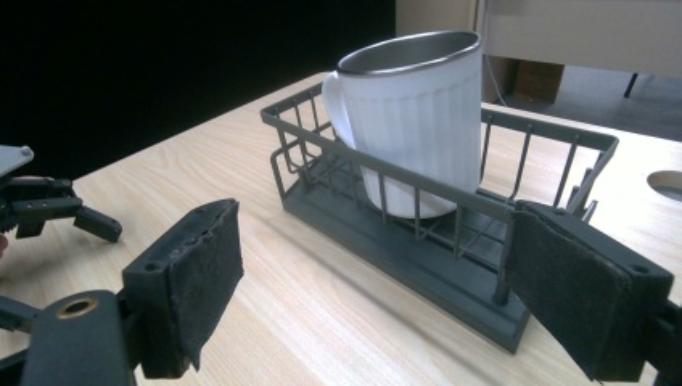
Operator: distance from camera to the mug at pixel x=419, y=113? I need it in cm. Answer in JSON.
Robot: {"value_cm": 18.5}
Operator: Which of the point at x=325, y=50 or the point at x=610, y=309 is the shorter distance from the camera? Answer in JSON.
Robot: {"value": "point at x=610, y=309"}
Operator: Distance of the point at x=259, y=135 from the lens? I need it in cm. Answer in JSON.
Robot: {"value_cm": 48.5}
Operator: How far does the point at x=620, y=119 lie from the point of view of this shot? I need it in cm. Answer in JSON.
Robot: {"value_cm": 169.8}
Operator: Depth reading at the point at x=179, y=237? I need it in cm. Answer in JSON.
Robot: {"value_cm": 7.4}
